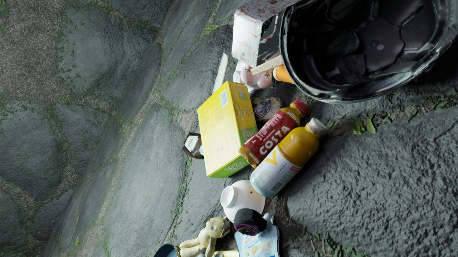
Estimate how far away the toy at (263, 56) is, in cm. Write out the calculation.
Edges: (266, 32), (249, 92)
Real size ≈ 16.7 cm
Apparent size = √((266 − 249)² + (92 − 32)²) = 62 px
Focal length ≈ 330 px
Distance = focal length × real size / apparent size = 330 × 16.7 / 62 = 88.9 cm
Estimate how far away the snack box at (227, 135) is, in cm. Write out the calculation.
Edges: (225, 82), (238, 171)
Real size ≈ 23.6 cm
Apparent size = √((238 − 225)² + (171 − 82)²) = 90 px
Distance = focal length × real size / apparent size = 330 × 23.6 / 90 = 86.5 cm
